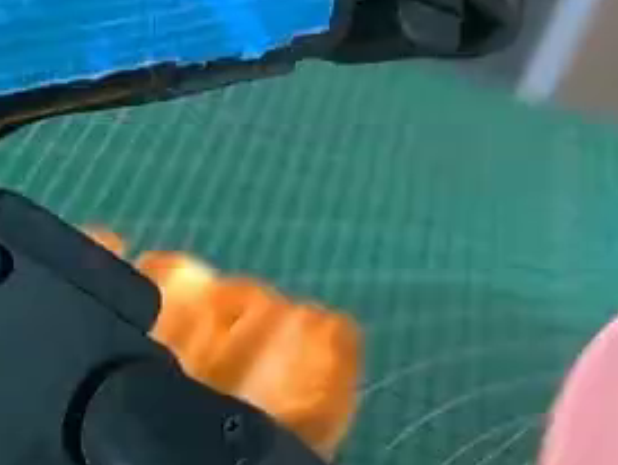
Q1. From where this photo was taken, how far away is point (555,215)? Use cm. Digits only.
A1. 39.0

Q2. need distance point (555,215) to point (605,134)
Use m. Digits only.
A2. 0.076

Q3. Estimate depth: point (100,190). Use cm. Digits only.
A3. 34.9

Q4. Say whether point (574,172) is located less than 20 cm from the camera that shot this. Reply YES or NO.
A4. NO

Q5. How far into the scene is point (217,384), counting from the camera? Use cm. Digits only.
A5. 25.1

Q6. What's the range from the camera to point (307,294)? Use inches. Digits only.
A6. 13.1

